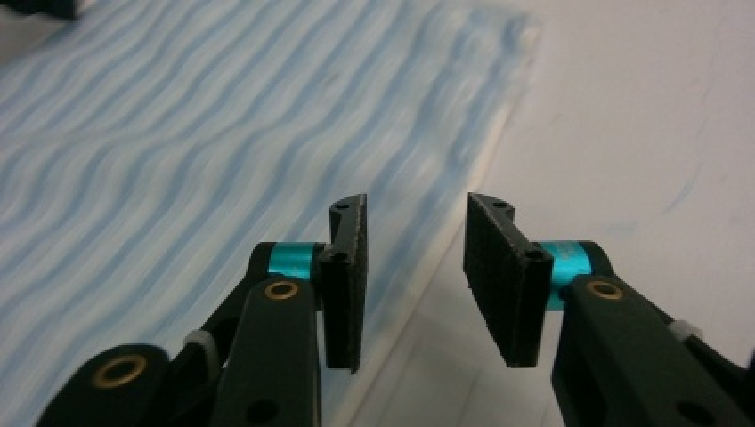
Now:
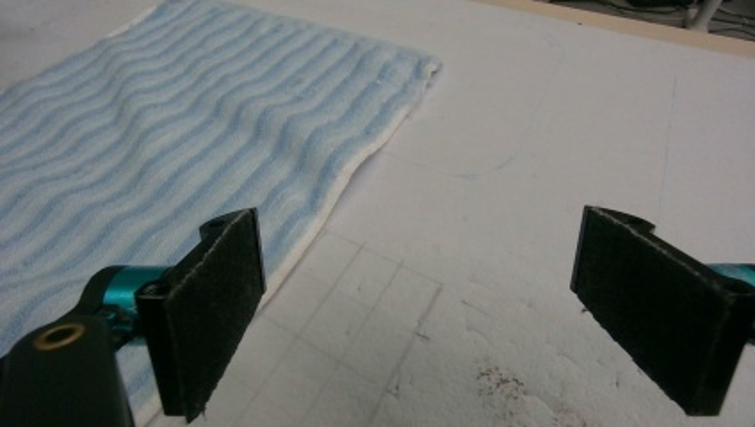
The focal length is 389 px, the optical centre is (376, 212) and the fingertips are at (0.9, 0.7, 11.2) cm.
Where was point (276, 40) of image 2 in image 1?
[289, 7]
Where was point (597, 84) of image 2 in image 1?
out of view
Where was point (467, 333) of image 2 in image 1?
out of view
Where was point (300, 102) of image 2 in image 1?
[343, 113]
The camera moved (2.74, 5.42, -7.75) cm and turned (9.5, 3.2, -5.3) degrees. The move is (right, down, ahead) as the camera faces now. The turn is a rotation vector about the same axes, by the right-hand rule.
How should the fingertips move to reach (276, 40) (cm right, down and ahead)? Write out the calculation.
Same point in image 1: (289, 7)
Lens distortion: small
Corrected for the turn = (289, 7) rotated by (-9.5, -3.2, 5.3) degrees = (288, 74)
Shift in y = 74 - 40 = 34 px
Pixels from centre = 74 - 212 = -138 px
Depth = (focal length * move down - pixels from centre * move ahead) / shift = (389 * 5.42 - (-138) * (-7.75)) / 34 = (2108.38 - 1069.5) / 34 = 1038.88 / 34 = 30.6 cm
Right of the camera ≈ -7.9 cm
Down from the camera ≈ -13.7 cm
Offset = (right, down, depth) - fingertips = (-7.9, -13.7, 30.6) - (0.9, 0.7, 11.2) = (-8.8, -14.4, 19.4) cm
Between the fingers? no
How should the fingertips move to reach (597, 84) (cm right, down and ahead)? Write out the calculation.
Same point in image 1: out of view, so can't triangulate
Depth by eye ≈ 24.9 cm
Right of the camera ≈ 14.3 cm
Down from the camera ≈ -8.3 cm
Offset = (right, down, depth) - fingertips = (14.3, -8.3, 24.9) - (0.9, 0.7, 11.2) = (13.4, -9.0, 13.7) cm
Between the fingers? no
